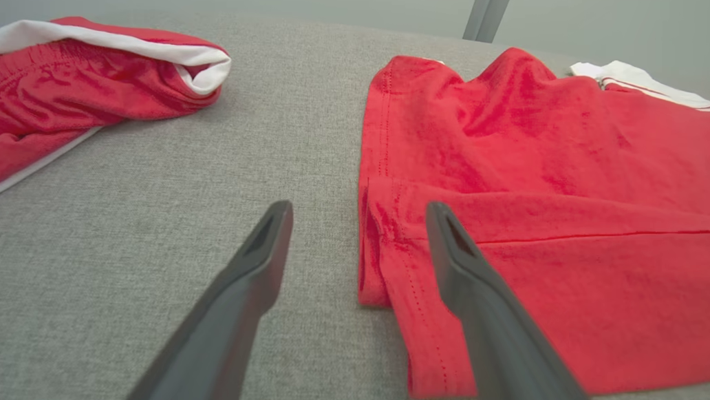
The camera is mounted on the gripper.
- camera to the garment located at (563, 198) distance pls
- 0.173 m
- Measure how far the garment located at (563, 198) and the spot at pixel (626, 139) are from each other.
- 0.134 m
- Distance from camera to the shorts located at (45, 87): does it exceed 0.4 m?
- no
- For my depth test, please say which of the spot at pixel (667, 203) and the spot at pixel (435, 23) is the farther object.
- the spot at pixel (435, 23)
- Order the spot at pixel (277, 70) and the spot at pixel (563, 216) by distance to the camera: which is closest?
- the spot at pixel (563, 216)
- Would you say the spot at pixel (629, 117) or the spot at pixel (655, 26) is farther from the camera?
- the spot at pixel (655, 26)
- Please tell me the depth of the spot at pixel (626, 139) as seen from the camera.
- 0.251 m
